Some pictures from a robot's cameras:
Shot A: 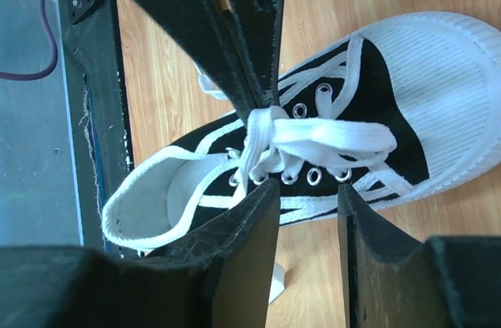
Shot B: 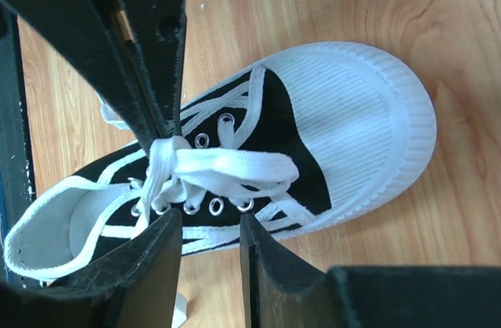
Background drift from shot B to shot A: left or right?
right
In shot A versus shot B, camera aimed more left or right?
left
